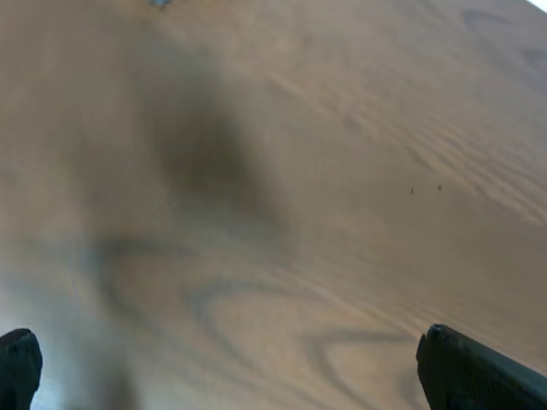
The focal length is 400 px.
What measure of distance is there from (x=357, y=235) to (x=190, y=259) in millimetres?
163

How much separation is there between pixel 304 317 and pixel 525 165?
1.151 ft

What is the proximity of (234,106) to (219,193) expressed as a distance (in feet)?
0.285

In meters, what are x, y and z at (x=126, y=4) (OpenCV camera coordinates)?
(-0.134, -0.183, 0.351)

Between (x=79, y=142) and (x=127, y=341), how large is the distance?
0.159 meters

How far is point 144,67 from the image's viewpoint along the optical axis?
13.47 inches

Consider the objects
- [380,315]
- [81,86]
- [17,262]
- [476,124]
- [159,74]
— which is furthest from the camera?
[476,124]

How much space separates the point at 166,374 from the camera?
28.6 cm

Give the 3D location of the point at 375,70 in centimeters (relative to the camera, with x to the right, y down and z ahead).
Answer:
(11.0, -14.7, 45.2)

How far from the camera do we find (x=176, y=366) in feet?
0.953

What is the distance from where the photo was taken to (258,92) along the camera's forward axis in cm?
38.3

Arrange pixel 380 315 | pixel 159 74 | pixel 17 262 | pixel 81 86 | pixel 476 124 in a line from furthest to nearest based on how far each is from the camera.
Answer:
pixel 476 124 → pixel 380 315 → pixel 159 74 → pixel 81 86 → pixel 17 262

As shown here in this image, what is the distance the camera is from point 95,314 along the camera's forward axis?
0.276m

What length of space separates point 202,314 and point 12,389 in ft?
0.771

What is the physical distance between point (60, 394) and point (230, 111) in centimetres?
26.3

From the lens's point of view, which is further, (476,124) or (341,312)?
(476,124)

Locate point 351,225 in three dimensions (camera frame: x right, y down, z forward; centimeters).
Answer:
(7.2, 2.0, 38.7)

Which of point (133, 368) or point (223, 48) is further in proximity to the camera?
point (223, 48)

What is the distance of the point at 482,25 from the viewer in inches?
21.64

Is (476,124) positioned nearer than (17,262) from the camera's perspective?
No

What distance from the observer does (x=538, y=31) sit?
1.956 feet

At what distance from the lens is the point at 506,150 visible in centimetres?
50.5

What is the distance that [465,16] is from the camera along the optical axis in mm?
540
